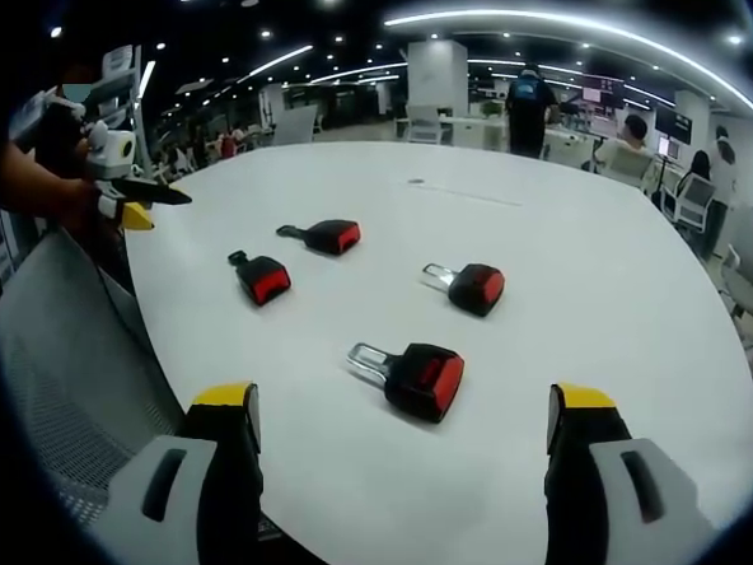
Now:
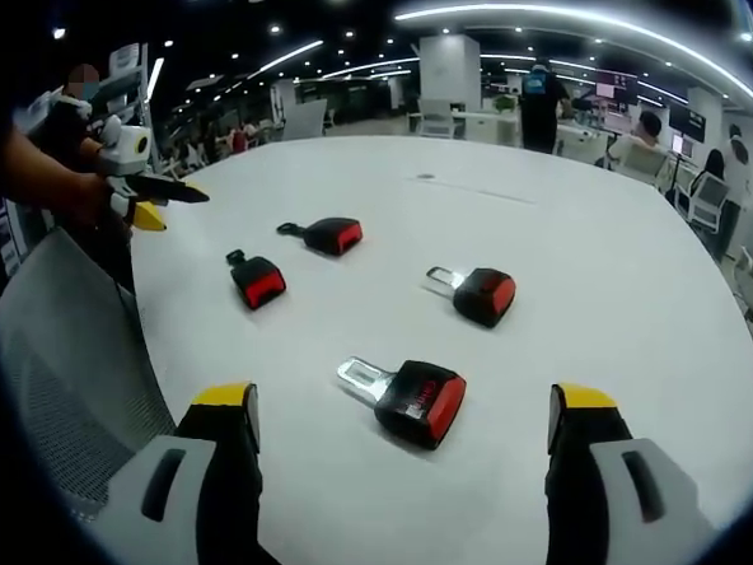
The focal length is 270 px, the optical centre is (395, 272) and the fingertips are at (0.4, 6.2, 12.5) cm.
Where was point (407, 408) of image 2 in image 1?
[413, 384]
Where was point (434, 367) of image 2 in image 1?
[436, 347]
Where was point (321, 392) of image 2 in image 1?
[330, 376]
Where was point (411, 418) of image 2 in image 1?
[418, 392]
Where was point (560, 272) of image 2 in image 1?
[546, 269]
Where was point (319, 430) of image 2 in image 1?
[331, 410]
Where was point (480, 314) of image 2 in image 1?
[472, 304]
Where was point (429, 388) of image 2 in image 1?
[433, 365]
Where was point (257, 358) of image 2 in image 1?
[267, 350]
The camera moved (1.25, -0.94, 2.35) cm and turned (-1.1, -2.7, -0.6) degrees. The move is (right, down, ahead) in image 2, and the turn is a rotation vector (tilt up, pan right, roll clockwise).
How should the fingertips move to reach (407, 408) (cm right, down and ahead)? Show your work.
In image 1: (413, 384)
Lens distortion: too large to triangulate
Estimated depth ~ 14.5 cm
Right of the camera ~ 0.7 cm
Down from the camera ~ 8.0 cm
Offset = (right, down, depth) - fingertips = (0.7, 8.0, 14.5) - (0.4, 6.2, 12.5) = (0.3, 1.8, 2.0) cm
If I closed now, would that point be between the fingertips? no
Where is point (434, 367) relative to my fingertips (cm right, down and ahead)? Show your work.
In image 1: (436, 347)
Lens distortion: too large to triangulate
Estimated depth ~ 16.6 cm
Right of the camera ~ 2.5 cm
Down from the camera ~ 6.2 cm
Offset = (right, down, depth) - fingertips = (2.5, 6.2, 16.6) - (0.4, 6.2, 12.5) = (2.1, 0.0, 4.1) cm
If I closed now, would that point be between the fingertips? no
